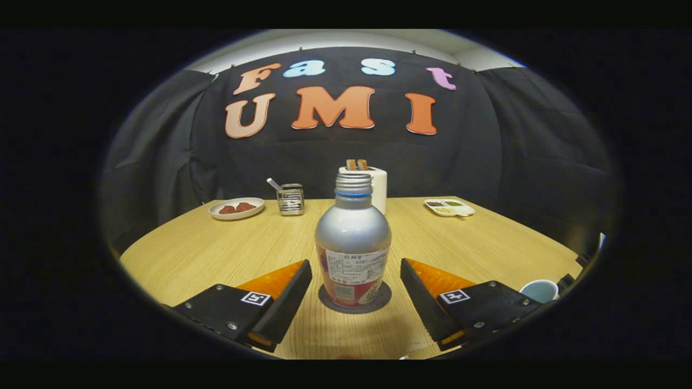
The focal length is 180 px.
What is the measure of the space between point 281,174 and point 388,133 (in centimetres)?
55.7

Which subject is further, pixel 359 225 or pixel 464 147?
pixel 464 147

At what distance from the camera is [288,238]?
0.386 meters

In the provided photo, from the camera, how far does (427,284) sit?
9.8 centimetres

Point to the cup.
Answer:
[539,290]

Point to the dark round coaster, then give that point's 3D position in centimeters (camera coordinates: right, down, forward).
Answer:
[378, 303], at (3.7, 15.3, 19.3)

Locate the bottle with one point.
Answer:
(352, 240)

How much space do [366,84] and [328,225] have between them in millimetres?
855

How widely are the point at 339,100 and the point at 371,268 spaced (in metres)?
0.823

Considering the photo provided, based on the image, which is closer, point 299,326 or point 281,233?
point 299,326

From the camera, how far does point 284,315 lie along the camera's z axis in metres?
0.081

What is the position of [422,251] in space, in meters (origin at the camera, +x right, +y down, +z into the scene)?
(0.146, 0.116, 0.326)

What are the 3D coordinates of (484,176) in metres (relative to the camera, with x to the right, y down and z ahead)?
(0.731, -0.158, 0.753)

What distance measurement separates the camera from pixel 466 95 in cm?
63.4

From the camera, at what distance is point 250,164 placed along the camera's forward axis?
2.590 ft

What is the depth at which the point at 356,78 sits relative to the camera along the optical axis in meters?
0.658

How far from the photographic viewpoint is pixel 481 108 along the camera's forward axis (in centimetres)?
62.6

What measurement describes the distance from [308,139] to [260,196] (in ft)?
1.370

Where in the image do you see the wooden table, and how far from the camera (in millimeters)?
[217, 249], 294 millimeters

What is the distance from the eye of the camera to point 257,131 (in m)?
0.734

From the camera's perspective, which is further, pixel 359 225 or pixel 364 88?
pixel 364 88
